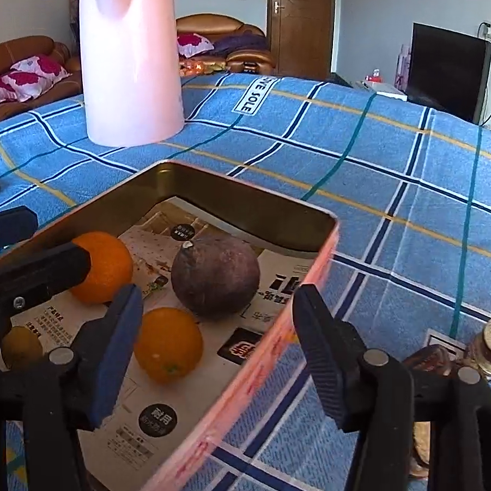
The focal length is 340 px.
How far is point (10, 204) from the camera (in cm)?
29.4
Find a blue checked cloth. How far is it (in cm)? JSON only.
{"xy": [461, 228], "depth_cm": 25.4}
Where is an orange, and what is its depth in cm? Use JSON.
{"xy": [168, 349], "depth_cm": 14.3}
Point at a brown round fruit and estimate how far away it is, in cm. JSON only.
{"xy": [216, 272], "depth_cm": 16.8}
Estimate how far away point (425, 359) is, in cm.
12.4
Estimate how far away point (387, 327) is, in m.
0.177
